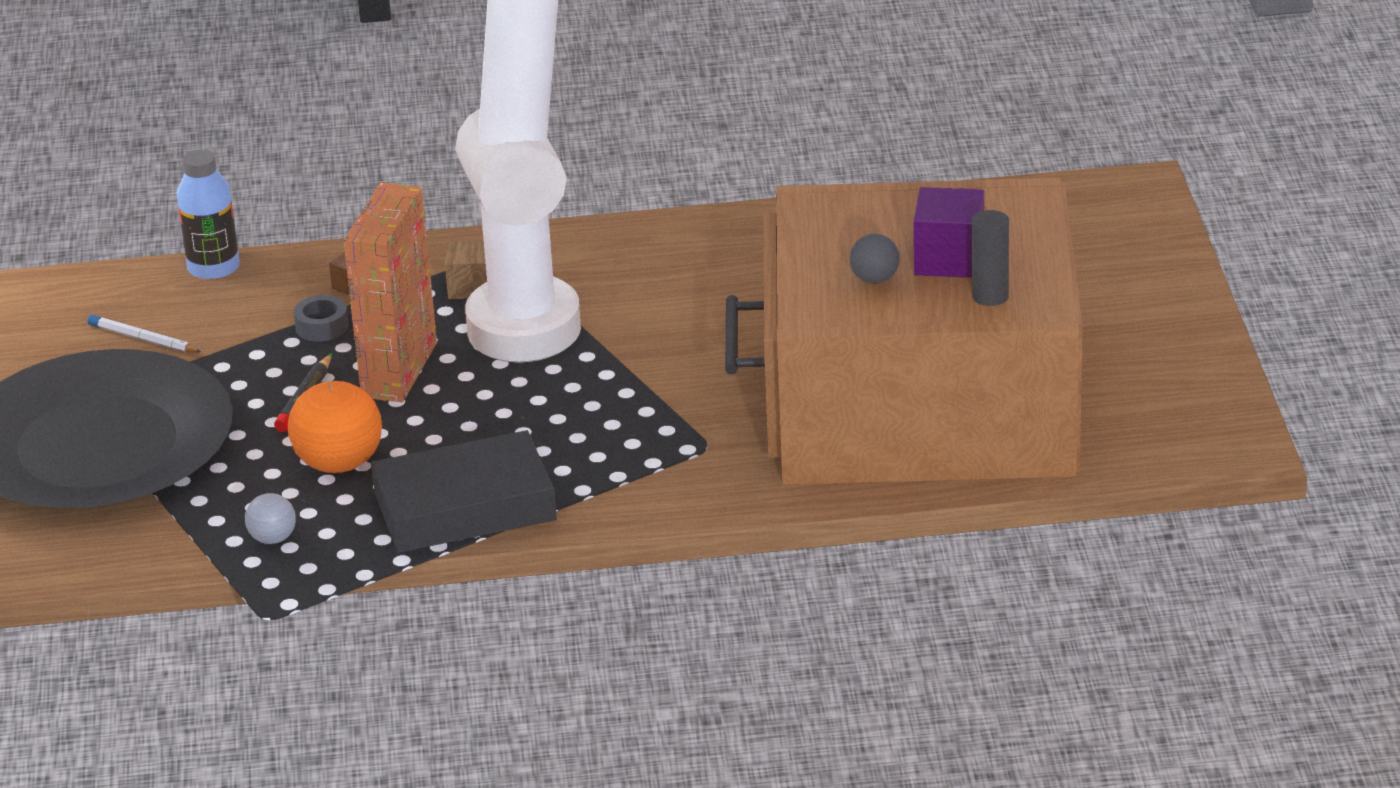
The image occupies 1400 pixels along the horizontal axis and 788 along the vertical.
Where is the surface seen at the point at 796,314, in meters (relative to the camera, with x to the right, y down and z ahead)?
(0.082, -0.067, 3.220)

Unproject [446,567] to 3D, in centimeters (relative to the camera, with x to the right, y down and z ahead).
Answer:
(-21.4, 14.6, 321.5)

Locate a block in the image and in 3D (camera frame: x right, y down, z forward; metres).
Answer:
(945, 231), at (0.208, -0.138, 3.231)

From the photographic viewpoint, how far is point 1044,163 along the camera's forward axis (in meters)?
5.09

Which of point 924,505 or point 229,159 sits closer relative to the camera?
point 924,505

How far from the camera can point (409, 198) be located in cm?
336.4

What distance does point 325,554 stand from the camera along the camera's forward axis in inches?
126.73

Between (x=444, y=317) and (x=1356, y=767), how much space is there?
1.18m

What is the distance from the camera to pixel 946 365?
3.21 meters

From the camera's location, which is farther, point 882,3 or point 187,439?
point 882,3

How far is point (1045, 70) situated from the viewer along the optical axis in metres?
5.29

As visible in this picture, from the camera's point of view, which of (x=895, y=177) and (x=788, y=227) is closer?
(x=788, y=227)

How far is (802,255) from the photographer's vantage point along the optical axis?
3.30 metres

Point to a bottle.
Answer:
(207, 218)

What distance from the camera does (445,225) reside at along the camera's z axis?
197.72 inches

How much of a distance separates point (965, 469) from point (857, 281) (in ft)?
0.61

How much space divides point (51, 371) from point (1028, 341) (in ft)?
2.94

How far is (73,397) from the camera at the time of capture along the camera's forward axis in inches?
134.62

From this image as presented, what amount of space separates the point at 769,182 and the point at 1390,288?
83.8cm
